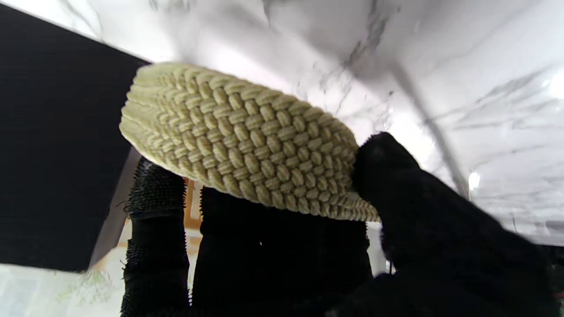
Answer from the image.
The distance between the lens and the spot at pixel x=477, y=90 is 14.8 centimetres.
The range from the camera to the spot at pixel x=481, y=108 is 16.5 centimetres.
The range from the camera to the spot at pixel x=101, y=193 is 14.7 centimetres.
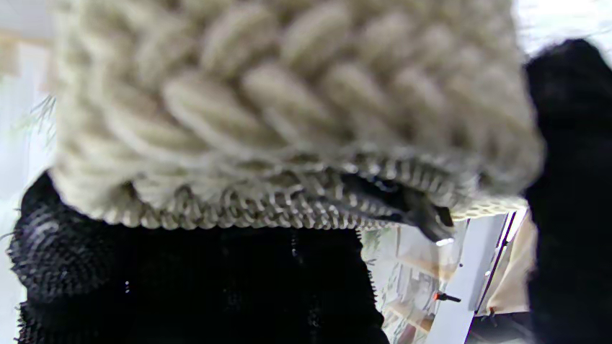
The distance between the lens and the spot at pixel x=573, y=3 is 51.7 centimetres.
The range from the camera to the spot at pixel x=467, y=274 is 181.0 centimetres.
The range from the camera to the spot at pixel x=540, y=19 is 58.6 centimetres.
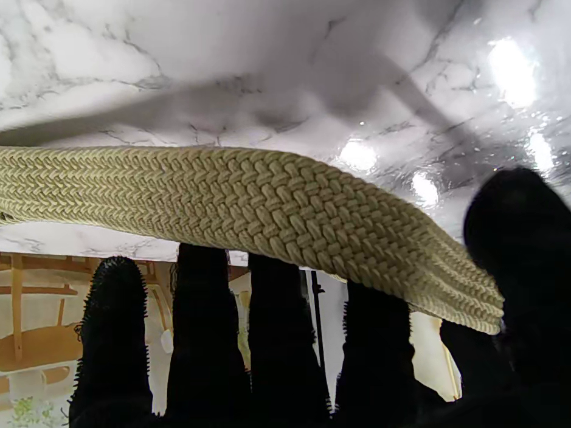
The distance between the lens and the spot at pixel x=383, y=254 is 9.9 centimetres.
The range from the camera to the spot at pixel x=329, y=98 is 15.9 centimetres.
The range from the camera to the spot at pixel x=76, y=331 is 54.1 centimetres.
